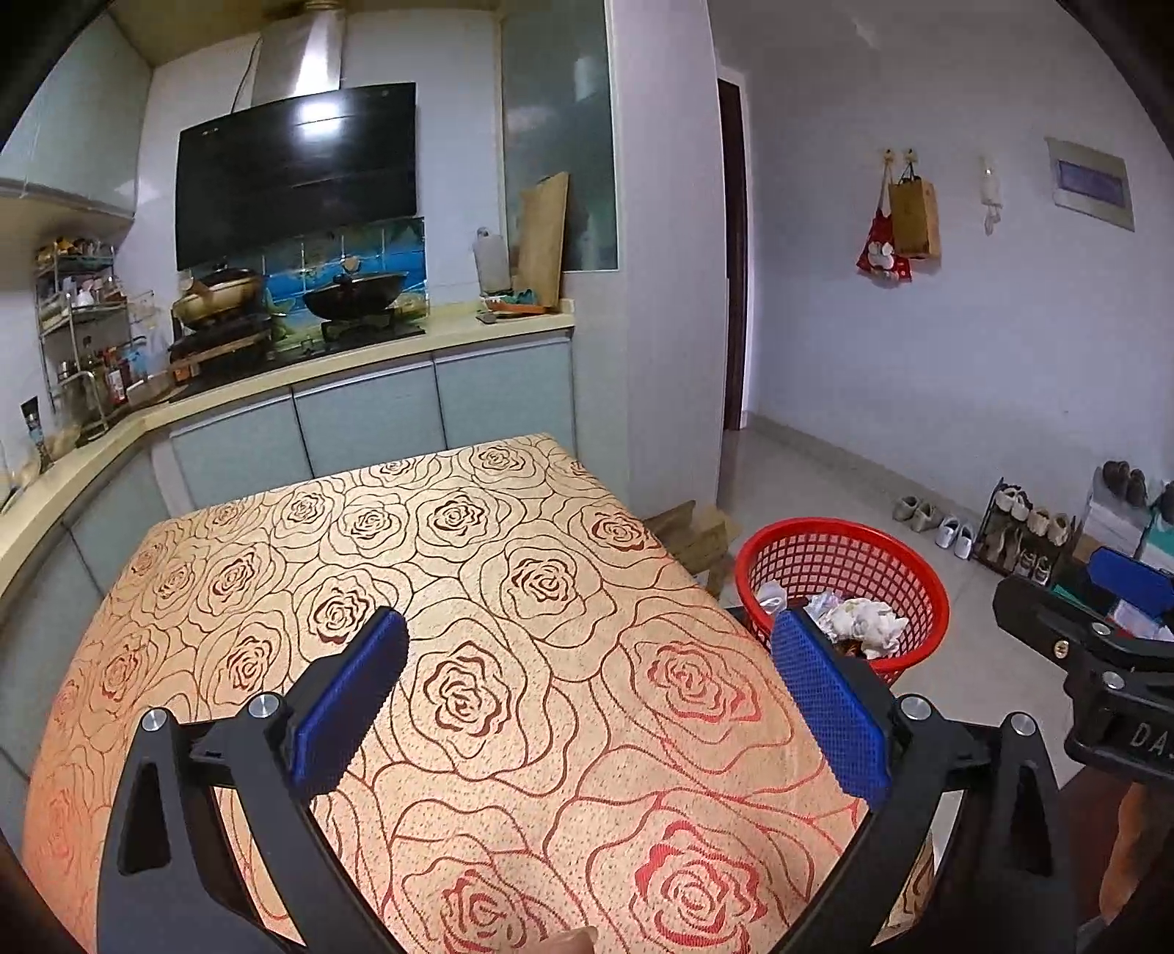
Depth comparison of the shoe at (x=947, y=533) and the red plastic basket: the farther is the shoe.
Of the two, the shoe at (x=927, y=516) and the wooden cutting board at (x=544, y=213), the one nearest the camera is the wooden cutting board.
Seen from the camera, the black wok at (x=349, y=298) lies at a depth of 39.2 in.
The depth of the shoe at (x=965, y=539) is 50.5 in.
